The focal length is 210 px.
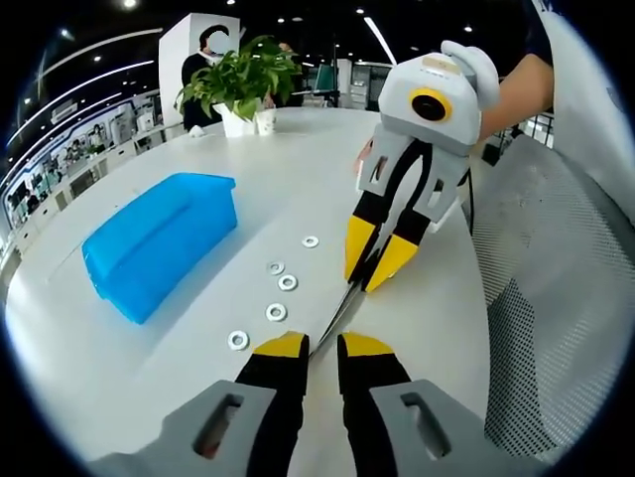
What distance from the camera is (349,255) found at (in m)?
0.15

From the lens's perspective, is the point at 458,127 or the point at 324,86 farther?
the point at 324,86

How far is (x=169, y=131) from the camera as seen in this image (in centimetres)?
219.1

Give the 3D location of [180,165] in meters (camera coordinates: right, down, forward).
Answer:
(-0.350, -0.185, 0.411)

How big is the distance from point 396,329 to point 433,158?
5.14 inches

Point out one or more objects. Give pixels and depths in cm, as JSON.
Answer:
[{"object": "tweezers", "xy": [336, 312], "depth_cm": 14.5}, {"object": "potted plant", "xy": [238, 84], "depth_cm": 43.4}]

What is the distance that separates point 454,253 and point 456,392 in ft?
0.47

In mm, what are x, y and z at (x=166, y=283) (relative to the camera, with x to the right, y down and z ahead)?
(-133, 38, 141)

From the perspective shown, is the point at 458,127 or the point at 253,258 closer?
the point at 458,127

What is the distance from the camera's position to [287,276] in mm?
168

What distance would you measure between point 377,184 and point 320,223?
0.296 feet

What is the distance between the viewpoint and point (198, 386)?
93 millimetres

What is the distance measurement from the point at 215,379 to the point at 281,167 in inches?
13.28

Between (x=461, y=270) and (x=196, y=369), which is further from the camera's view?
(x=461, y=270)

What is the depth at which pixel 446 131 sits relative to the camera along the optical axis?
0.11 m

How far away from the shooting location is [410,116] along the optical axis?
0.12 meters

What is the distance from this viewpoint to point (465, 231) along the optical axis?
0.735 ft

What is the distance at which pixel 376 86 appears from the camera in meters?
4.15
